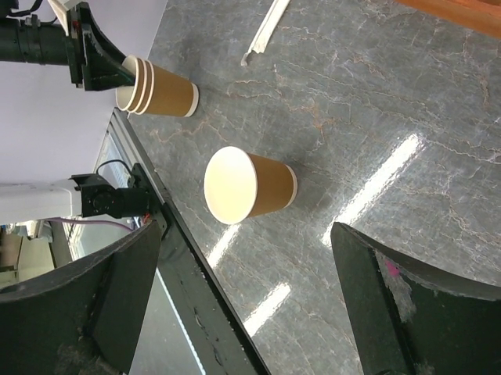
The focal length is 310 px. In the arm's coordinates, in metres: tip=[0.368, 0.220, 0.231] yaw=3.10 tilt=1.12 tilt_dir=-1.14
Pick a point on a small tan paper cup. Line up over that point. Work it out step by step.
Small tan paper cup: at (246, 185)
Where the gripper would land: (395, 218)
Offset right in the image ≈ -0.123 m
Offset up in the image ≈ 0.035 m
Image right, in the arm's axes = (cos(yaw), sin(yaw)) = (cos(3.10), sin(3.10)) = (-0.999, 0.042)
Image up, in the arm's axes = (-sin(yaw), cos(yaw)) = (-0.042, -0.999)
Move = offset right * image right + offset up * image up = -0.123 * (-0.999, 0.042) + 0.035 * (-0.042, -0.999) = (0.121, -0.040) m
Target = tip + move = (0.368, 0.220) + (0.121, -0.040) = (0.489, 0.180) m
Length of the move = sqrt(0.121^2 + (-0.040)^2) = 0.127 m
Lined up before moving (within 0.02 m)? 0.127 >= 0.02, so no
